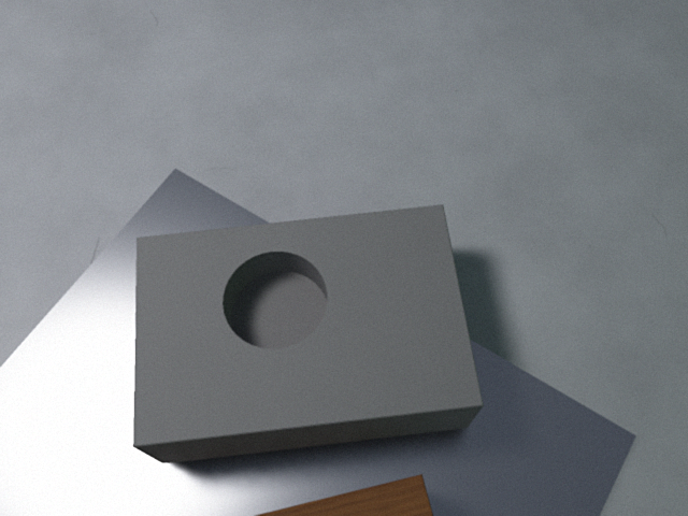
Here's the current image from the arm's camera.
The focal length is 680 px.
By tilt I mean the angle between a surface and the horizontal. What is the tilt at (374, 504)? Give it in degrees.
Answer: 0°
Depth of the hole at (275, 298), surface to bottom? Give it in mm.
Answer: 25 mm
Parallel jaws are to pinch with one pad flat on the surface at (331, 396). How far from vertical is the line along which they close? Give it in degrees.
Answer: 0°
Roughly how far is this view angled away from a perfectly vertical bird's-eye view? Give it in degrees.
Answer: 25°
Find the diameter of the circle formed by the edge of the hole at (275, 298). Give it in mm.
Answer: 52 mm
